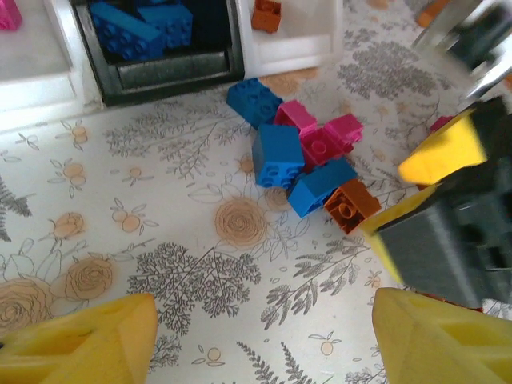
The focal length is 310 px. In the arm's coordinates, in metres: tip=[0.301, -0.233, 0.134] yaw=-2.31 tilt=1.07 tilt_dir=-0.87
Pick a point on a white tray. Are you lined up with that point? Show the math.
White tray: at (296, 56)
Going straight down, the gripper lands at: (220, 355)
Error right in the picture ≈ 0.051 m
Error up in the picture ≈ 0.254 m
Picture right, in the arm's axes = (cos(yaw), sin(yaw)) = (cos(-2.31), sin(-2.31)) = (-0.674, -0.739)
Picture up, in the arm's axes = (-sin(yaw), cos(yaw)) = (0.739, -0.674)
Move = error right × picture right + error up × picture up = 0.051 × (-0.674, -0.739) + 0.254 × (0.739, -0.674) = (0.153, -0.209) m
Target = tip + move = (0.301, -0.233) + (0.153, -0.209) = (0.454, -0.442) m
Length of the move = √(0.153² + (-0.209)²) = 0.259 m
Lined up (within 0.02 m)? 0.259 ≥ 0.02, so no
